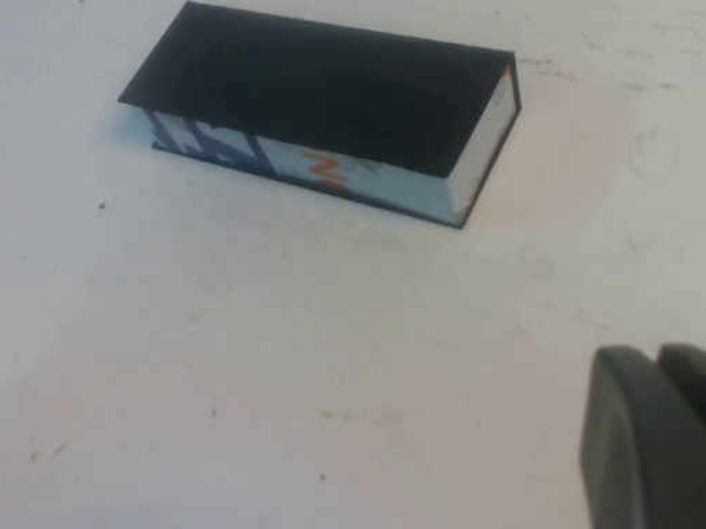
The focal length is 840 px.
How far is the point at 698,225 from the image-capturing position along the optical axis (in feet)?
1.062

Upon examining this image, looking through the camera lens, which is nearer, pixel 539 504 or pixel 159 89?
pixel 539 504

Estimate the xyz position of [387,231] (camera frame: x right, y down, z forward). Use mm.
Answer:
(15, -14, 358)

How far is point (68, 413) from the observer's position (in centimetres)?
35.3

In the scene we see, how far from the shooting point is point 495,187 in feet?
1.171

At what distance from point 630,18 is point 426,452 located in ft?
0.716

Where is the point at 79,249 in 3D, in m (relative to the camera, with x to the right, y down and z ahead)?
(-0.130, -0.007, 0.398)

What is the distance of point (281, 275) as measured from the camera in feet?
1.183

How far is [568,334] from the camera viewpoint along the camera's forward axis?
316 mm

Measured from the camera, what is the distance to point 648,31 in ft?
1.234

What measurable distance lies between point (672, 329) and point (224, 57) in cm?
22.6

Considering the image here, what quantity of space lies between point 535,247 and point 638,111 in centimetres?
7.7

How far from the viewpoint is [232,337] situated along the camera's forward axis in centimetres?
35.0

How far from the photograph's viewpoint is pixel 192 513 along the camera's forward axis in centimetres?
31.6

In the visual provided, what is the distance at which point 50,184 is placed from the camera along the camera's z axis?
42.6 centimetres

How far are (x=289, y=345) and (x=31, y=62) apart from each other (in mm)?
257

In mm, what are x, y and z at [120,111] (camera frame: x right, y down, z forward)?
(-122, -80, 437)

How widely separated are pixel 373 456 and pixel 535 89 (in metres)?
0.180

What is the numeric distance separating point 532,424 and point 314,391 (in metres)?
0.084

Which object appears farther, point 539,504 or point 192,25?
point 192,25

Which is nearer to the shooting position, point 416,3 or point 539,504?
point 539,504
